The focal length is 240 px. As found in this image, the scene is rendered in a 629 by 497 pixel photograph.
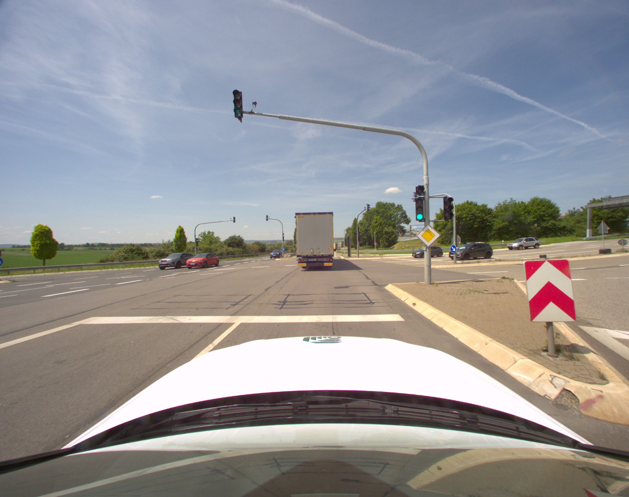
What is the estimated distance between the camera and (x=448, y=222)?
5172cm

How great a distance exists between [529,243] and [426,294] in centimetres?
3979

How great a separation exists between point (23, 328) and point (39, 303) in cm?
359

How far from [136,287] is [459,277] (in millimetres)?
14920

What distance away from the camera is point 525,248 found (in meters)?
37.1

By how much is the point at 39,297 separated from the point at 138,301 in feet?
17.3

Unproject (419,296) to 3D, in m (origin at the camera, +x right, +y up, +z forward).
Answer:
(2.81, -1.35, 6.55)

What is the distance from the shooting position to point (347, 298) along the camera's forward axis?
712 centimetres

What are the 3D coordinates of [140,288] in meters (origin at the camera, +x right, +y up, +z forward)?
(-7.58, -1.74, 10.00)

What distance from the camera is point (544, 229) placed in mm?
48949

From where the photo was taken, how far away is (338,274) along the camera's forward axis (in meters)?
14.0

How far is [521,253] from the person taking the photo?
1119 inches

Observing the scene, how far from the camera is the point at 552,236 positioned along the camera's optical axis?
48.9 m

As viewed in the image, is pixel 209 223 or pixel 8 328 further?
pixel 209 223

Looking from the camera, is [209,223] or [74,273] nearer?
[74,273]

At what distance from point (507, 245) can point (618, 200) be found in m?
21.4

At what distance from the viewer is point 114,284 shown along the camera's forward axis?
11861mm

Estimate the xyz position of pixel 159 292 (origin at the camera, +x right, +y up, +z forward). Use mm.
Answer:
(-5894, -1663, 8673)

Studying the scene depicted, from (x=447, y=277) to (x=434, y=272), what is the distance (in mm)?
2786

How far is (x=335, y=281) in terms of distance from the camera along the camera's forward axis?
1098 cm

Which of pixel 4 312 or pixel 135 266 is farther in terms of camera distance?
pixel 135 266

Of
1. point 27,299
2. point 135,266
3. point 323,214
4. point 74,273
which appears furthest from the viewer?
point 135,266

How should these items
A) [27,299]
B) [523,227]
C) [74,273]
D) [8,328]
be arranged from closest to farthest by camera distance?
1. [8,328]
2. [27,299]
3. [74,273]
4. [523,227]
